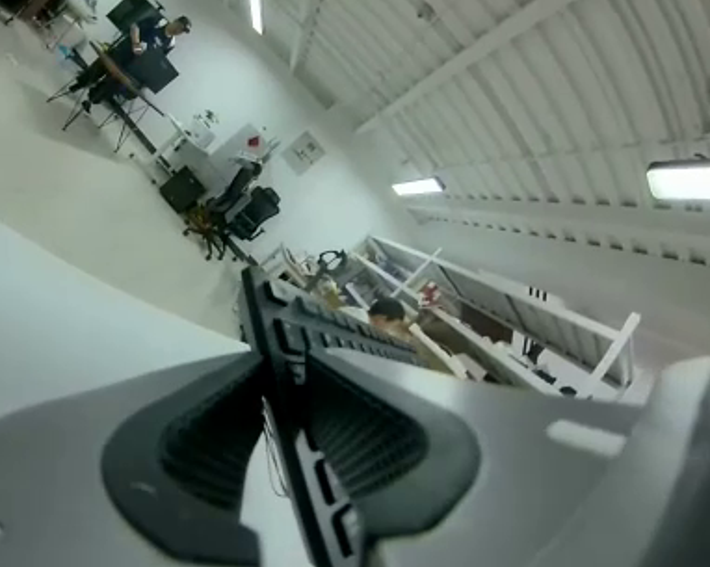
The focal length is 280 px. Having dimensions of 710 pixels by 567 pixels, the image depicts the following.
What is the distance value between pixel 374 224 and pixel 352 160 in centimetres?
109.3

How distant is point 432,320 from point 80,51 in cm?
619.6

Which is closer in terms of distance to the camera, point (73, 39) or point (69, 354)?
point (69, 354)

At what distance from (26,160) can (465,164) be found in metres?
3.87

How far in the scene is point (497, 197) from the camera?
3.05m

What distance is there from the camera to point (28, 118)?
2.882 feet

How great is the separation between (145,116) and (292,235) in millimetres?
3002

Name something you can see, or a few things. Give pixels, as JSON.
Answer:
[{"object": "keyboard", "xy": [272, 324]}]

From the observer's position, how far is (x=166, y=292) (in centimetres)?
166.8

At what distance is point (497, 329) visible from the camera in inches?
105.99

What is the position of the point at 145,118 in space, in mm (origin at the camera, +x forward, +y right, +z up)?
(2913, -3045, 2417)

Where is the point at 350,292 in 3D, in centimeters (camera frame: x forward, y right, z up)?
(382.8, -5.8, -12.5)

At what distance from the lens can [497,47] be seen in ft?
4.57

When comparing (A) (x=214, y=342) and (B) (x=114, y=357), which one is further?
(A) (x=214, y=342)

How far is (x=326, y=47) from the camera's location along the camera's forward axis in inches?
109.16

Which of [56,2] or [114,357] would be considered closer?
[114,357]

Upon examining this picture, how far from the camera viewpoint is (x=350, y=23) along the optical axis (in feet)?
7.07

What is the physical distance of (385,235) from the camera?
4773 millimetres
